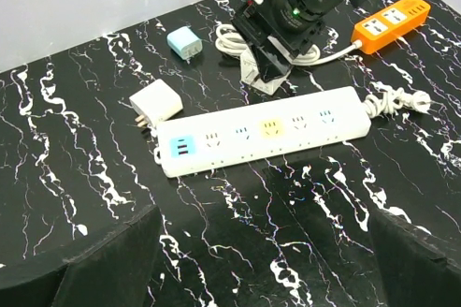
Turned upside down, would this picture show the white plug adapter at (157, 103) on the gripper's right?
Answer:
yes
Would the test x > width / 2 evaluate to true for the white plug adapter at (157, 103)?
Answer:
no
